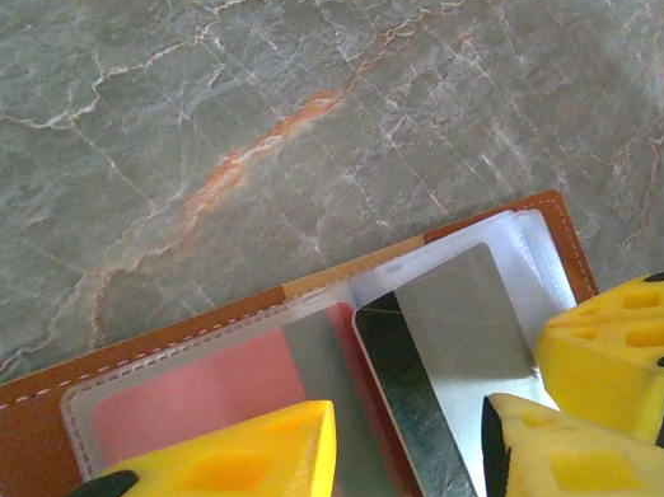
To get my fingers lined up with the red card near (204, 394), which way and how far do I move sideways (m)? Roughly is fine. For the red card near (204, 394): 0.04 metres to the left.
